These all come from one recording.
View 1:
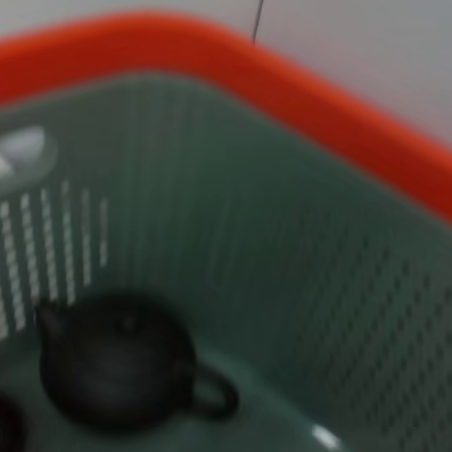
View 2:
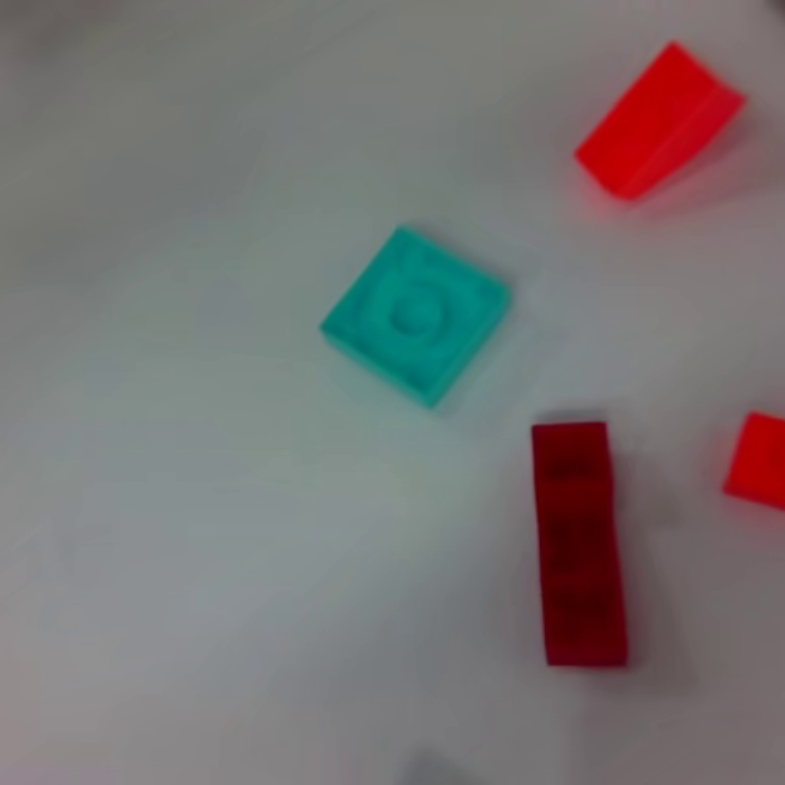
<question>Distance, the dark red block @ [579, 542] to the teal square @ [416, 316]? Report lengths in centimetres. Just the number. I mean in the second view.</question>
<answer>6.3</answer>
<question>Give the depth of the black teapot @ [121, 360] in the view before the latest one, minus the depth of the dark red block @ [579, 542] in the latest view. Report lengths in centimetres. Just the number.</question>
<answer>13.6</answer>
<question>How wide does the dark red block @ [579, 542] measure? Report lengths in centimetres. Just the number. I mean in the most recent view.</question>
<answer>1.6</answer>
